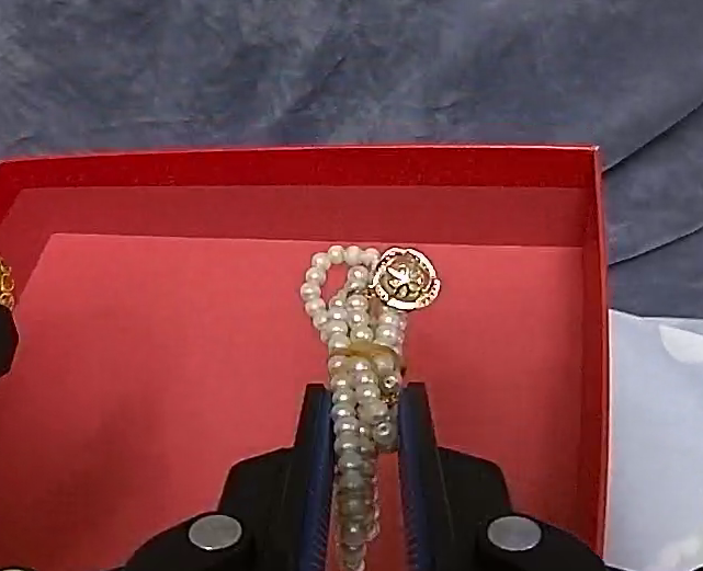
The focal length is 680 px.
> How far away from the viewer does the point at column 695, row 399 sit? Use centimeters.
~19.1 cm
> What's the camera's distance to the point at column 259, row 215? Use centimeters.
~25.5 cm
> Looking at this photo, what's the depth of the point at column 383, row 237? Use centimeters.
~25.0 cm
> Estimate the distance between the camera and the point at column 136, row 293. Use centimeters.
~26.4 cm
